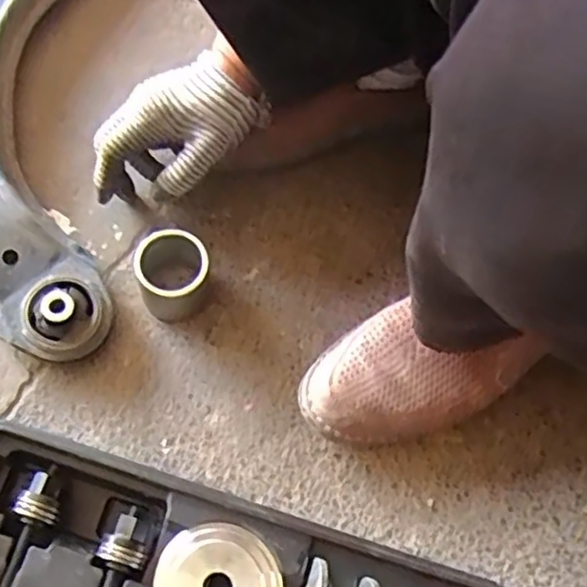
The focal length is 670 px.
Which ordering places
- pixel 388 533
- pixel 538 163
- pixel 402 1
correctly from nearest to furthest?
pixel 538 163 < pixel 402 1 < pixel 388 533

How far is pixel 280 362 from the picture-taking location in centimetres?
54.8

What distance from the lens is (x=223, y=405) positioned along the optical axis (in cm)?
52.8

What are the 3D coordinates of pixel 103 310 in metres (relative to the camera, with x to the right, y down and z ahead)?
(-0.153, 0.013, 0.525)

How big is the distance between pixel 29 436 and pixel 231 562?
0.554 ft

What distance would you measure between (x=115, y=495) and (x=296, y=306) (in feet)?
0.699

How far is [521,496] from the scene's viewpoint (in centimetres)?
52.8

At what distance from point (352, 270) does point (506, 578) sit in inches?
10.57

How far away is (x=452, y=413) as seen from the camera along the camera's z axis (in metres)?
0.509

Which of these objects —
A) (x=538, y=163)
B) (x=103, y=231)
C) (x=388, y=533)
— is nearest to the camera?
(x=538, y=163)

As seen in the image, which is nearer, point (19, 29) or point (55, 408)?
point (55, 408)

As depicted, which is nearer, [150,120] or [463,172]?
[463,172]

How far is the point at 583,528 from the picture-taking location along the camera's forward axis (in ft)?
1.720

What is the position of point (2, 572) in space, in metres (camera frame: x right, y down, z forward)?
(-0.197, 0.189, 0.421)

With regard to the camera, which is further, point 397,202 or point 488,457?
point 397,202

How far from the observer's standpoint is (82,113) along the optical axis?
629 mm

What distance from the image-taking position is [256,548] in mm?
445

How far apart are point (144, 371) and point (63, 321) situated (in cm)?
7.7

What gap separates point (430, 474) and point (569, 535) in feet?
0.363

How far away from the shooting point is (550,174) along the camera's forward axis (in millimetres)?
141

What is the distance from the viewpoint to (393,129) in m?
0.647

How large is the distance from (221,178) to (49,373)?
22.7 centimetres

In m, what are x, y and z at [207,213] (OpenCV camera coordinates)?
(-0.078, -0.071, 0.597)
